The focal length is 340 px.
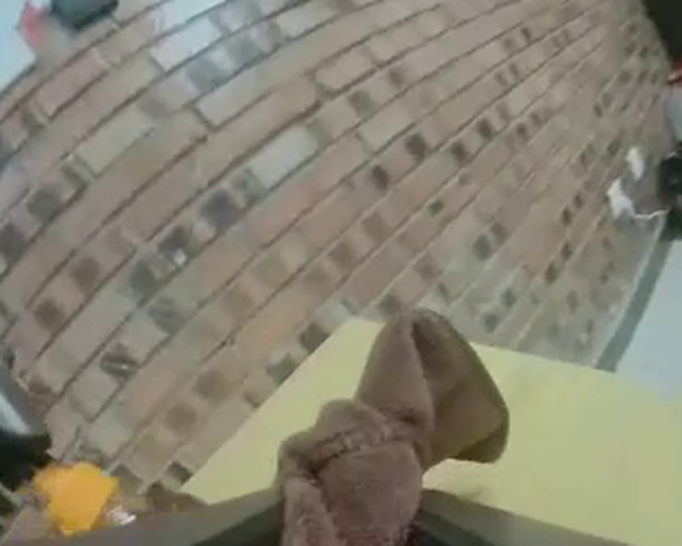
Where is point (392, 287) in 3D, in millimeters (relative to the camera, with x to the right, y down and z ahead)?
(90, 24, 588)

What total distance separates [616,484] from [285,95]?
0.610m

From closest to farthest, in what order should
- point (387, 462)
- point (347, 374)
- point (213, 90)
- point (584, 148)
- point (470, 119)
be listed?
point (387, 462) < point (347, 374) < point (213, 90) < point (470, 119) < point (584, 148)

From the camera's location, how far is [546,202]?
745mm

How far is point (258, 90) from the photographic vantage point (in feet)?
1.688

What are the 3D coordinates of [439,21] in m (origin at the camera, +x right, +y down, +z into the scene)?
(0.207, -0.555, 0.648)

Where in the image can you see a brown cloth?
(356,500)

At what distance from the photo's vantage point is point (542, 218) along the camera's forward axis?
73.7 cm

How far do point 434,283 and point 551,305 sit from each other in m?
0.366

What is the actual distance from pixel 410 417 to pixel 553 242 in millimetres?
831

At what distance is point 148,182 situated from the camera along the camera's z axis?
1.495ft

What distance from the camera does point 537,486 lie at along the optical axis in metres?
0.134

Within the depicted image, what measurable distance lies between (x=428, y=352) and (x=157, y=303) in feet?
1.496

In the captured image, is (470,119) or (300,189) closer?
(300,189)

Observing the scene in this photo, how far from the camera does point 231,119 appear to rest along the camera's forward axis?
0.500 metres

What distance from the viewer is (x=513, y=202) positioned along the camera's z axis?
70.1cm

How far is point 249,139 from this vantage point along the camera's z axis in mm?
508

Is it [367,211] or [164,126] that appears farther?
[367,211]
